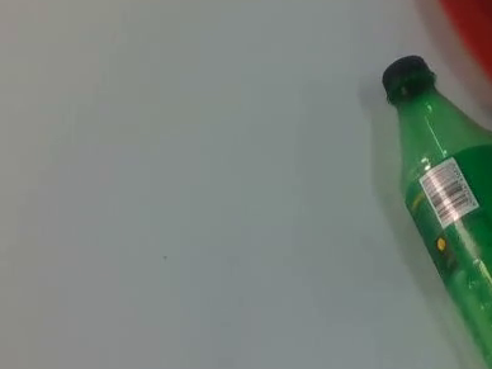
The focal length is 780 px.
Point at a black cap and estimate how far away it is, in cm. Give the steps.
Pixel: (408, 76)
Edge pixels: (385, 89), (426, 66)
Size in pixels = √((426 − 385)² + (89 − 66)²) = 47 px
Physical size ≈ 2.8 cm
Distance = focal length × physical size / size in pixels = 780 × 2.8 / 47 = 46.5 cm
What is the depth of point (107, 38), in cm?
52.0
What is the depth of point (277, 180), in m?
0.47
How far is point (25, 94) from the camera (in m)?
0.49
